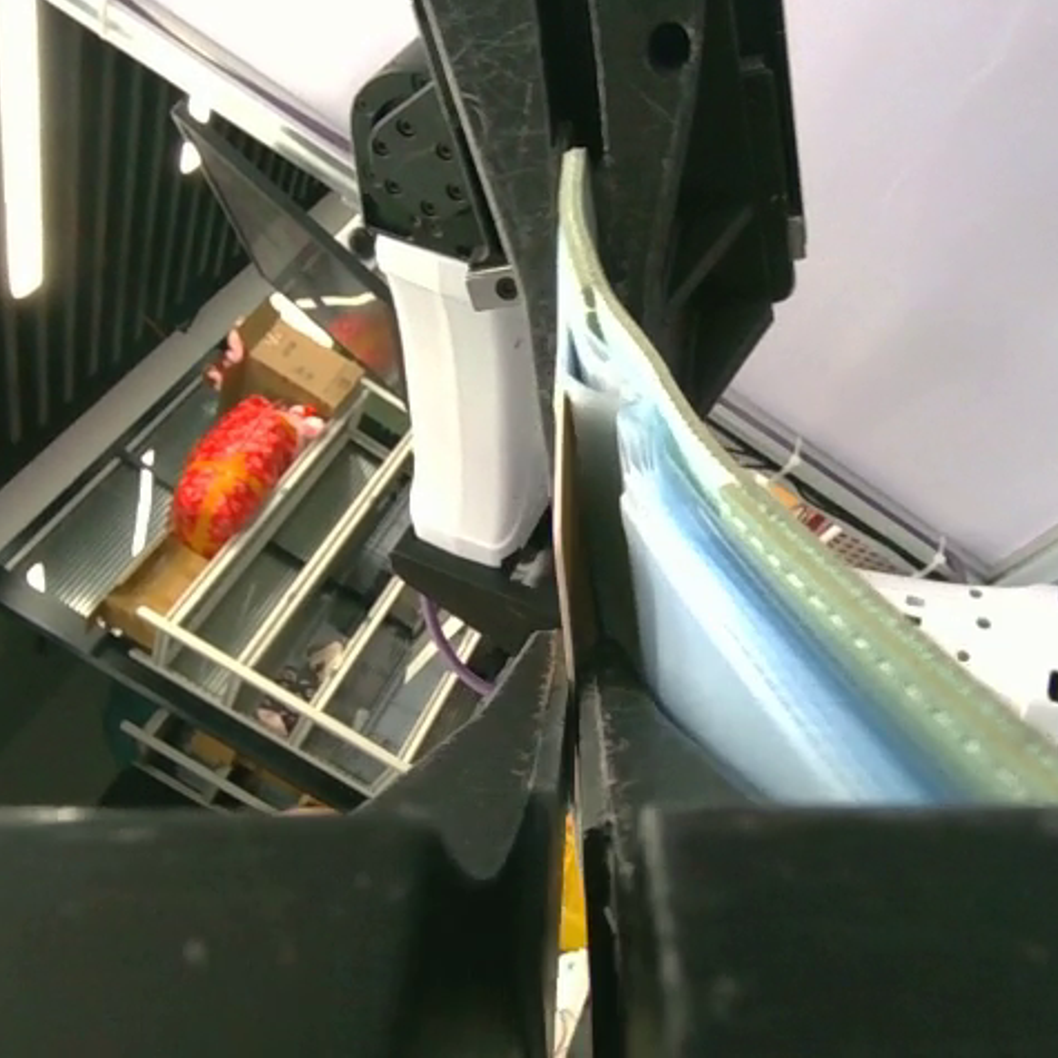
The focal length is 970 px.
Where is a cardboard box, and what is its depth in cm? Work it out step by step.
Pixel: (290, 368)
Edge pixels: (246, 355), (332, 413)
Span in the image = √((332 − 246)² + (413 − 355)²) = 104 px
Physical span ≈ 44.0 cm
Distance from the camera = focal length × physical span ÷ span in the image = 970 × 44.0 ÷ 104 = 410.4 cm
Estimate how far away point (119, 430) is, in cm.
412.2
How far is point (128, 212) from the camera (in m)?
3.664
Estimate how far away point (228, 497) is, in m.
3.763
